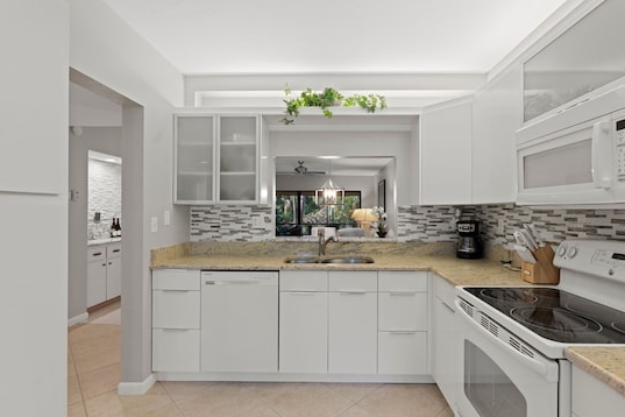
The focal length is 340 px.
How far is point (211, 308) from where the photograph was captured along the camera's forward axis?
8.25 feet

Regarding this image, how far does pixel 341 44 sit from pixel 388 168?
1.19 m

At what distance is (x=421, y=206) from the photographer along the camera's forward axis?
119 inches

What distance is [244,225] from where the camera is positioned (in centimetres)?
316

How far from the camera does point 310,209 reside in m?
3.28

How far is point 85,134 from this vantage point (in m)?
4.34

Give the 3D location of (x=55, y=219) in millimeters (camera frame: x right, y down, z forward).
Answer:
(-1011, 43, 1403)

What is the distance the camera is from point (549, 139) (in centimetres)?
143

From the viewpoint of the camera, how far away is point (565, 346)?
0.99 metres

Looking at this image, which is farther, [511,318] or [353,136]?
[353,136]

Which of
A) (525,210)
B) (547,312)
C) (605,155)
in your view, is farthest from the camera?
(525,210)

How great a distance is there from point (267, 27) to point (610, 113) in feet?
6.64

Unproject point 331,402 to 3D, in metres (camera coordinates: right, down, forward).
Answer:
(0.13, 1.29, 2.24)

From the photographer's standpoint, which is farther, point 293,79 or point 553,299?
point 293,79

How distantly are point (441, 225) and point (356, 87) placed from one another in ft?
4.82

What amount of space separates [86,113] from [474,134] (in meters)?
3.73

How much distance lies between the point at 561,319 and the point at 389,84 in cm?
238

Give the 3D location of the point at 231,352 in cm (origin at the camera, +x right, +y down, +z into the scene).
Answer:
(-59, 105, 250)

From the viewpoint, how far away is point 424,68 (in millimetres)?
2915

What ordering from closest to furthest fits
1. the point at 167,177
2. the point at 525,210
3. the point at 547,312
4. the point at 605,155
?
the point at 605,155, the point at 547,312, the point at 525,210, the point at 167,177

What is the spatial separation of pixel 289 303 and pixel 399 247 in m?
1.18

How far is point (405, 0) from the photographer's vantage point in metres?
1.99
